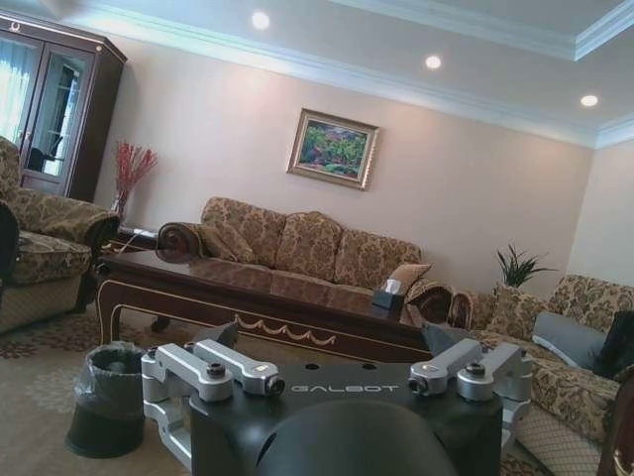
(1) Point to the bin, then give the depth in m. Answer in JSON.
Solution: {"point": [103, 397], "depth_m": 1.15}
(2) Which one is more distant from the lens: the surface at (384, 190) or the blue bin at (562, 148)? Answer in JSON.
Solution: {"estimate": null}
